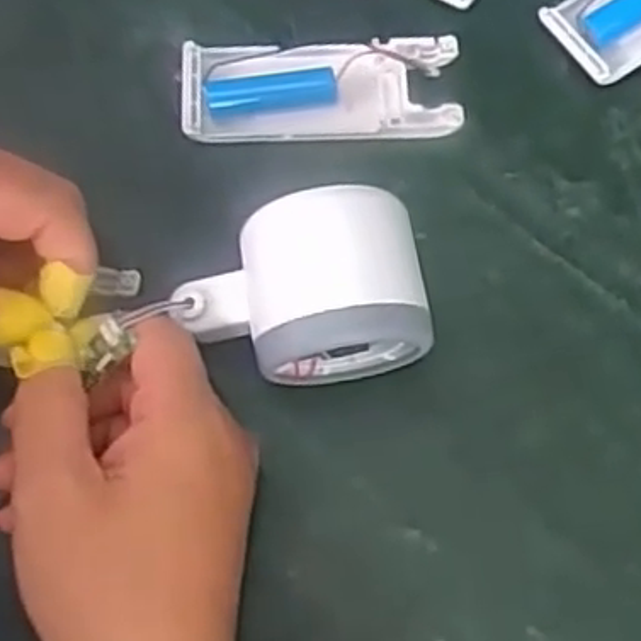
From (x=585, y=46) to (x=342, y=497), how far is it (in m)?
0.19

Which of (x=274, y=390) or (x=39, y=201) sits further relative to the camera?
(x=274, y=390)

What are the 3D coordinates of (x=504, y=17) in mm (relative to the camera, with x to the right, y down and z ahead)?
(74, -123, 416)

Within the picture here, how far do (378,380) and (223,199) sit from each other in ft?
0.34

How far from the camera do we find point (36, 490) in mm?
294

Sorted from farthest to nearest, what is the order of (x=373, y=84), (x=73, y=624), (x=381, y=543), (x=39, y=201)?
1. (x=373, y=84)
2. (x=381, y=543)
3. (x=39, y=201)
4. (x=73, y=624)

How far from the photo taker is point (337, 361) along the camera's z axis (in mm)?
367

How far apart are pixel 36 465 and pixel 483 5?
251 millimetres

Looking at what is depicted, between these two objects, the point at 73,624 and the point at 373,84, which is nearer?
the point at 73,624

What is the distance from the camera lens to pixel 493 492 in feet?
1.21

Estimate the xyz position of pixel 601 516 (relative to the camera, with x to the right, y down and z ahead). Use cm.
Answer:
(9.7, 6.7, 36.9)

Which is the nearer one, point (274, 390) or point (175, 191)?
point (274, 390)

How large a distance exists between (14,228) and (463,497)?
0.574ft

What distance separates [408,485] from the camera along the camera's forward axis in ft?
1.22

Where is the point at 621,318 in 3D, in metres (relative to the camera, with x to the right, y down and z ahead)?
(0.110, -0.001, 0.384)

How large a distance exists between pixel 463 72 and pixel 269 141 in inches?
3.25

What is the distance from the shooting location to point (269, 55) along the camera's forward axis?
40.0cm

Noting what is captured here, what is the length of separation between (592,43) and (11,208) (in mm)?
228

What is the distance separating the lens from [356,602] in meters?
0.36

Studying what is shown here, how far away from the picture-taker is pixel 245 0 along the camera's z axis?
42.1 cm

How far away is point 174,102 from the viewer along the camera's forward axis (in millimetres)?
396

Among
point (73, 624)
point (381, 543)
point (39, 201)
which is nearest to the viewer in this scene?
point (73, 624)

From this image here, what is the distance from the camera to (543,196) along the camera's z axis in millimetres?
398
